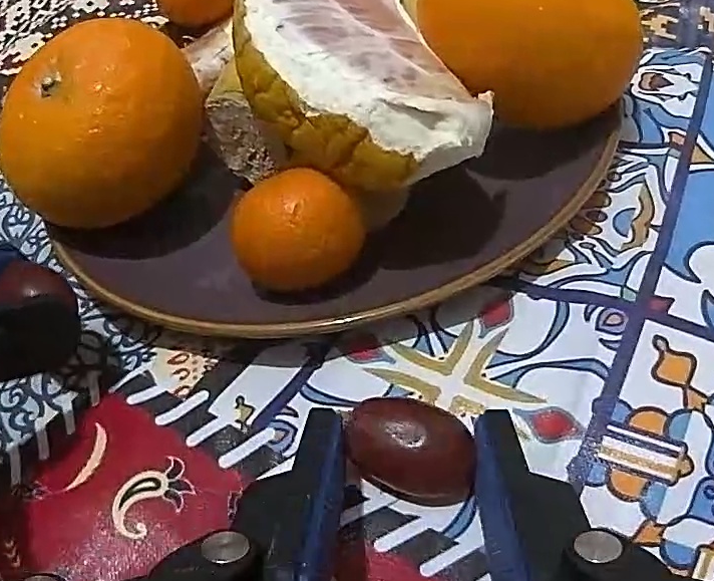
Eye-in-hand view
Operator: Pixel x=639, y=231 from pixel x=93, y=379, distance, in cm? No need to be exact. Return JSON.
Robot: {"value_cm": 15}
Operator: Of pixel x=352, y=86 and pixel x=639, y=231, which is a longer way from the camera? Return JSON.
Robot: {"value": "pixel x=639, y=231"}
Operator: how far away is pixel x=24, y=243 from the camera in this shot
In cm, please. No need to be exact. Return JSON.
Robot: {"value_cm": 19}
